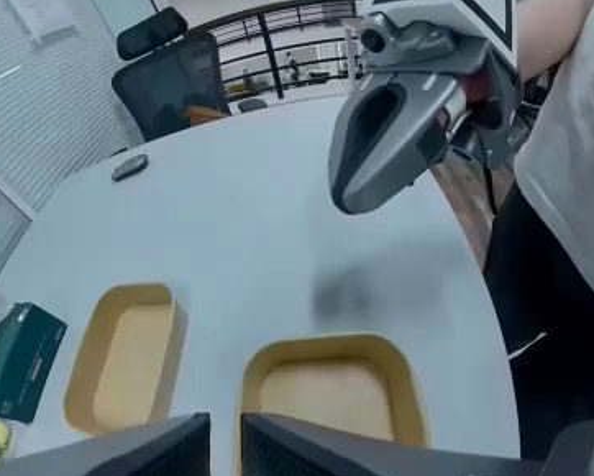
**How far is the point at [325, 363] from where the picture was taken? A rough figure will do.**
191mm

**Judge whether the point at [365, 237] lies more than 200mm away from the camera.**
Yes

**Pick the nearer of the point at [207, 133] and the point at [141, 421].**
The point at [141, 421]

